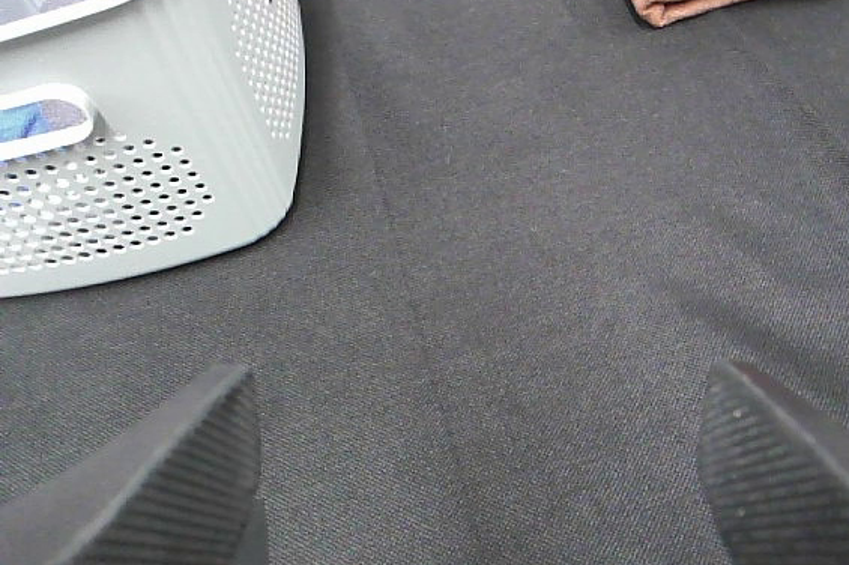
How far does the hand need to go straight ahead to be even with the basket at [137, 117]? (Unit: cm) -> 25.7 cm
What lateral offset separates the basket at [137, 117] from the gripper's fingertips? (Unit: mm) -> Left: 161 mm
